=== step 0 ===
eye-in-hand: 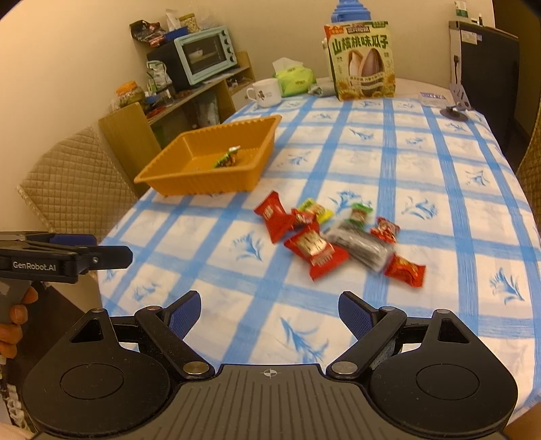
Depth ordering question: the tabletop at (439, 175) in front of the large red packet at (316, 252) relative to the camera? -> no
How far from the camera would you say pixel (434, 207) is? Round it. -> 32 centimeters
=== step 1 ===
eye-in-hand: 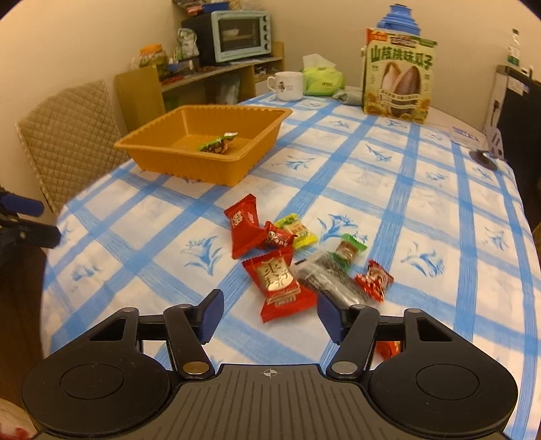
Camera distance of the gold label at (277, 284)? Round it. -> 21 centimeters
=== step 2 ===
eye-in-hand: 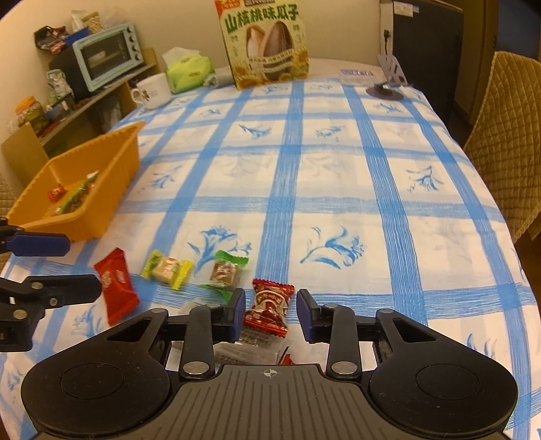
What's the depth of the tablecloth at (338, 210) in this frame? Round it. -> 25 centimeters
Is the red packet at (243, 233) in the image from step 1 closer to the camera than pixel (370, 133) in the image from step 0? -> yes
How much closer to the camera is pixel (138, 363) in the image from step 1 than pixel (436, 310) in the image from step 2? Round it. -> 12 centimeters
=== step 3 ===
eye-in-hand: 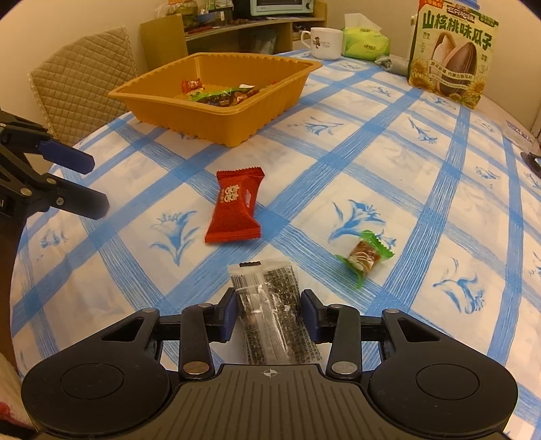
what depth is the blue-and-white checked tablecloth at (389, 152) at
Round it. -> 27 centimeters
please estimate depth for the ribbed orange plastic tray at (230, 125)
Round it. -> 24 centimeters
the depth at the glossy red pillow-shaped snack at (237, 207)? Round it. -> 19 centimeters
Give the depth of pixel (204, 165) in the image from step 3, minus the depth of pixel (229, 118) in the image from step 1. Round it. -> -21 centimeters
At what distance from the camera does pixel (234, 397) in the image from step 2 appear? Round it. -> 5 centimeters
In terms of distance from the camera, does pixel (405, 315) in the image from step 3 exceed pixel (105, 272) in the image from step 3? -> no
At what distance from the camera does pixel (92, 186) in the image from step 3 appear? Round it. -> 26 centimeters
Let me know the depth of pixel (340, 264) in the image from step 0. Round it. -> 30 centimeters
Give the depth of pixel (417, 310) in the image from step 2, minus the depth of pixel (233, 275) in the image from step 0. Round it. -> -15 centimeters
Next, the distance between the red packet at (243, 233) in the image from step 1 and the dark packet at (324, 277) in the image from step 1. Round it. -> 10 centimeters
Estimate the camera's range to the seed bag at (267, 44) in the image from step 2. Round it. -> 47 centimeters
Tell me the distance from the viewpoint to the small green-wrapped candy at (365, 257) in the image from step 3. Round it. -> 18 centimeters
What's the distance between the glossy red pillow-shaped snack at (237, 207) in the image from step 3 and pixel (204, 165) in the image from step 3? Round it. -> 10 centimeters
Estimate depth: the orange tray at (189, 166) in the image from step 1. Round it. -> 36 centimeters
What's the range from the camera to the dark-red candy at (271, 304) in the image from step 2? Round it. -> 18 centimeters
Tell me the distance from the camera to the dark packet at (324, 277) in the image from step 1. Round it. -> 22 centimeters
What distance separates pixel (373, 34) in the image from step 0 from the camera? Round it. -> 50 centimeters
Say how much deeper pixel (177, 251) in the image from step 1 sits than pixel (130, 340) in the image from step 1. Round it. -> 22 centimeters
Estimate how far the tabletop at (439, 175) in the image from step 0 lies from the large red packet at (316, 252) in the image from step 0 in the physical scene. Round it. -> 28 centimeters
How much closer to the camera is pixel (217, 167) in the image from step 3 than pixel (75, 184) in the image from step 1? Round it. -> 55 centimeters
